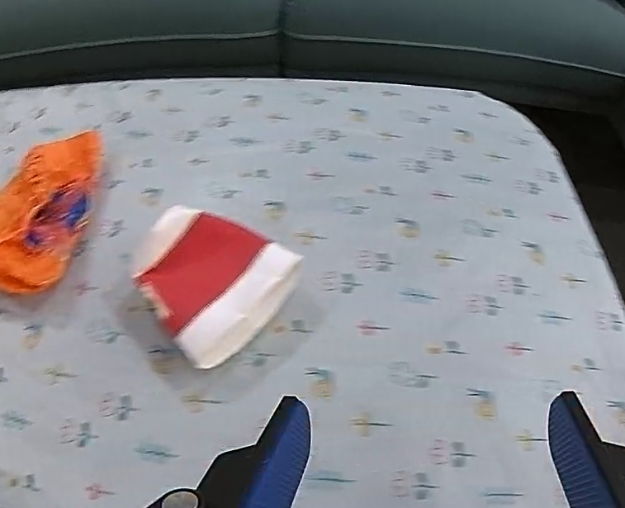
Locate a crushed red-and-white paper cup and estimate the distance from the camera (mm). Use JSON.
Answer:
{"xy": [215, 295], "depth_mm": 289}

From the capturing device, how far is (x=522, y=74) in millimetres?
848

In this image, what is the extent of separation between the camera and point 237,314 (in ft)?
0.931

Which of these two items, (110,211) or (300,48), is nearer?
(110,211)

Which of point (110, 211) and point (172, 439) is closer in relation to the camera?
point (172, 439)

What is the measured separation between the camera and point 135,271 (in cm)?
30.0

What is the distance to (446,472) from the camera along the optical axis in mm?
255

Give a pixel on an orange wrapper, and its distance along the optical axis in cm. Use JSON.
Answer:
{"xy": [41, 212], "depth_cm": 34.7}

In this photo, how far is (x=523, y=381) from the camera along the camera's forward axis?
0.954ft

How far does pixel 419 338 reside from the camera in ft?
1.014

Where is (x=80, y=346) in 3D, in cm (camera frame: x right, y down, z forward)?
(-15.0, 5.6, 29.7)

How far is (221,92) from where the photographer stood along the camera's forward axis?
457mm

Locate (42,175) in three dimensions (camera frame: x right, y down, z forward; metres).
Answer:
(-0.214, -0.060, 0.354)

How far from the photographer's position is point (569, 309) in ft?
1.065

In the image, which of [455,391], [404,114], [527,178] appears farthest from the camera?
[404,114]

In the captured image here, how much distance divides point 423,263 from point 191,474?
204 millimetres

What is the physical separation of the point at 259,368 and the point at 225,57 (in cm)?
67.0

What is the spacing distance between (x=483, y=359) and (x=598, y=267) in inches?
5.41

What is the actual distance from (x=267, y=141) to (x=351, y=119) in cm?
7.9

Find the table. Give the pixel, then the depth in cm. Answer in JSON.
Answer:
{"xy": [425, 229], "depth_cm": 36.4}
